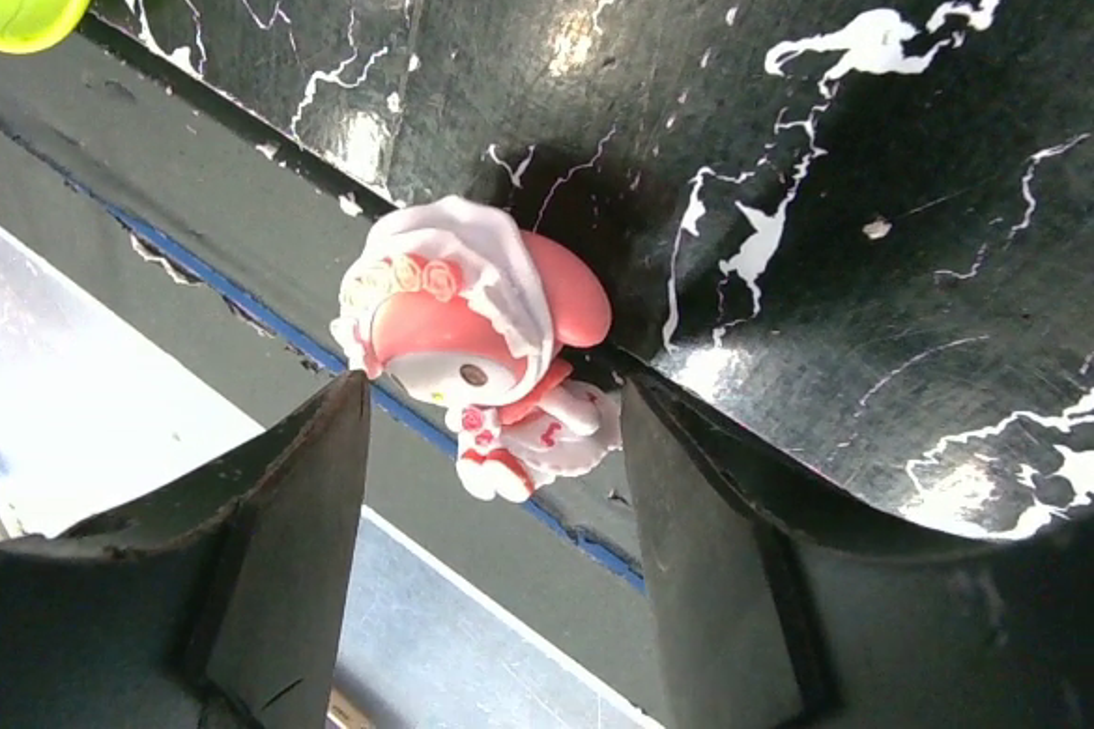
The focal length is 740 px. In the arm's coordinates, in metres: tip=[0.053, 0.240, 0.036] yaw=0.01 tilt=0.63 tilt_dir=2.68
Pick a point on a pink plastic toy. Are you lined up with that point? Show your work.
Pink plastic toy: at (464, 303)
Going straight down, the gripper lands at: (494, 383)
Error right in the image ~ 0.000 m
Error up in the image ~ 0.025 m
Image right, in the arm's axes = (cos(yaw), sin(yaw)) = (cos(0.01), sin(0.01)) = (1.000, 0.010)
Image up, in the arm's axes = (-sin(yaw), cos(yaw)) = (-0.010, 1.000)
Move = error right * image right + error up * image up = 0.000 * (1.000, 0.010) + 0.025 * (-0.010, 1.000) = (0.000, 0.025) m
Target = tip + move = (0.053, 0.240) + (0.000, 0.025) = (0.053, 0.265) m
Distance to move = sqrt(0.000**2 + 0.025**2) = 0.025 m
Lined up (within 0.02 m)? 0.025 >= 0.02, so no
